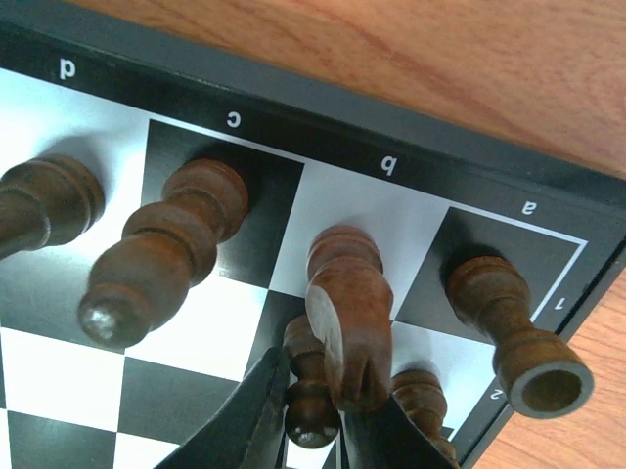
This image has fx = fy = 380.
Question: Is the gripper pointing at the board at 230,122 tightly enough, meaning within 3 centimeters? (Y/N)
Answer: N

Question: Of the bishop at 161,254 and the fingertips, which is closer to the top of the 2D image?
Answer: The bishop at 161,254

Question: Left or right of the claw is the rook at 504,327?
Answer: Right

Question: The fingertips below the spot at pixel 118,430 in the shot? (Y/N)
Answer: N

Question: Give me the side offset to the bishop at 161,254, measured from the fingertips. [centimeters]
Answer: Left by 2 centimeters

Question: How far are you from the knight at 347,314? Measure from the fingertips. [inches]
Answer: 2 inches

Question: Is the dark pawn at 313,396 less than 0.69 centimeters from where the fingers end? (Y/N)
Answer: N

